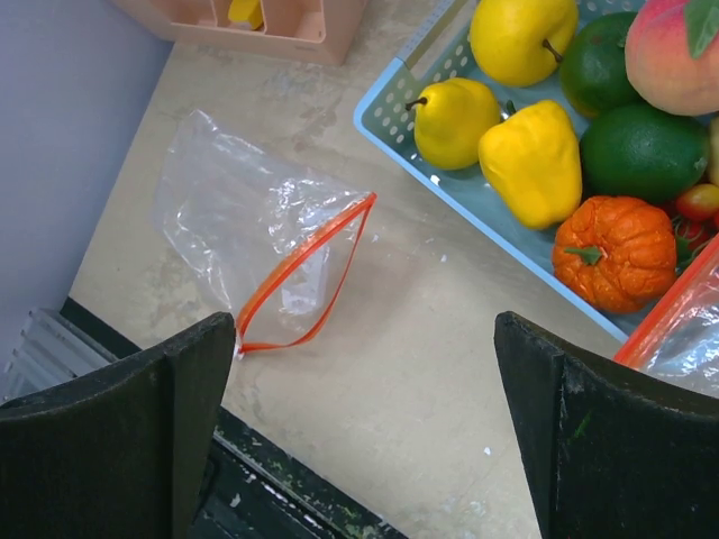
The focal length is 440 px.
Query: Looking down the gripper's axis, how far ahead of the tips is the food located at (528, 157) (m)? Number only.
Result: 0.179
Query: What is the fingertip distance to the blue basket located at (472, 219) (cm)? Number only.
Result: 18.0
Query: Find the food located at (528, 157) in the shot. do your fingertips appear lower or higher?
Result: lower
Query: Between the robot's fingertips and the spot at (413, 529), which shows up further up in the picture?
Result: the robot's fingertips
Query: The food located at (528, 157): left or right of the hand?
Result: right
